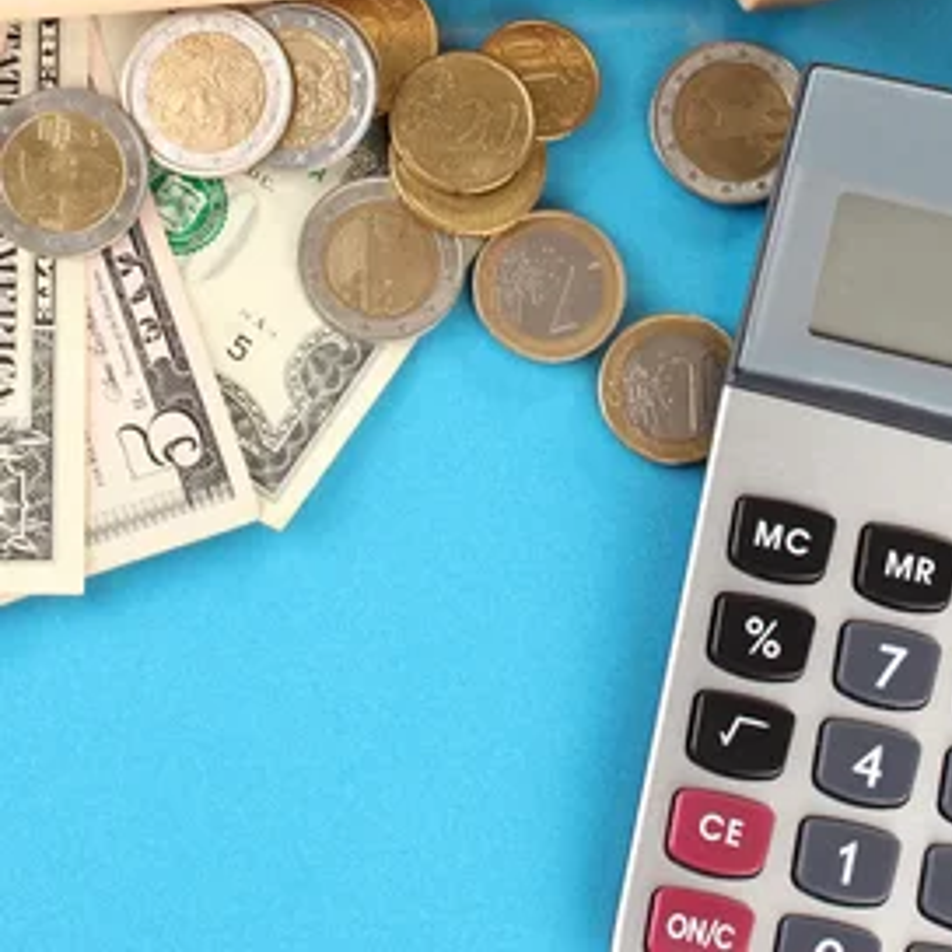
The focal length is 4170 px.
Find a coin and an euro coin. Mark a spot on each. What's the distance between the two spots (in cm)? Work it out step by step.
Coin: pixel (208, 92), depth ≈ 62.8 cm
Euro coin: pixel (376, 264), depth ≈ 62.9 cm
Offset across the image ≈ 3.6 cm
Depth offset = 62.9 - 62.8 = 0.1 cm
Total distance = √(offset across the image² + depth offset²) = √(3.6² + 0.1²) = 3.6 cm
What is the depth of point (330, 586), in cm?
62.2
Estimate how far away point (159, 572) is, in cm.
62.0
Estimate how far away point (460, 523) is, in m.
0.626
